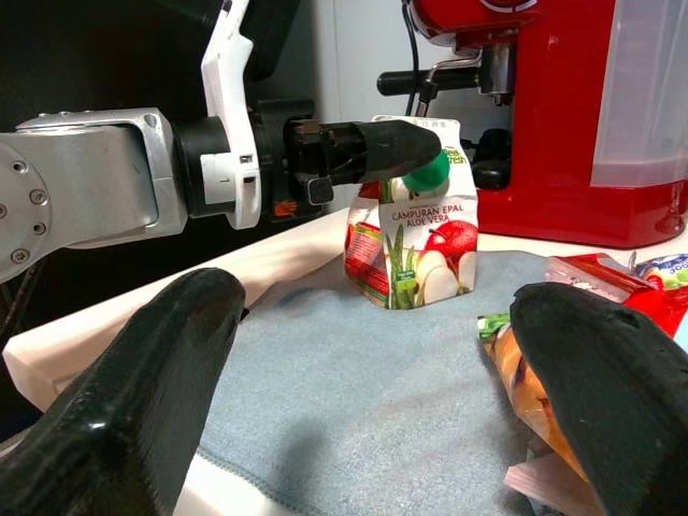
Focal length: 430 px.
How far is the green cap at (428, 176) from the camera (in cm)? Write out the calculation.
Actual span ≈ 2.9 cm
Edge pixels: (410, 188), (448, 163)
Apparent span = √((448 - 410)² + (188 - 163)²) = 45 px
Distance = focal length · actual span / apparent span = 430 · 2.9 / 45 = 27.7 cm
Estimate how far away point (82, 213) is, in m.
0.167
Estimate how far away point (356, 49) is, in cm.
67.7
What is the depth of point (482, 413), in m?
0.174
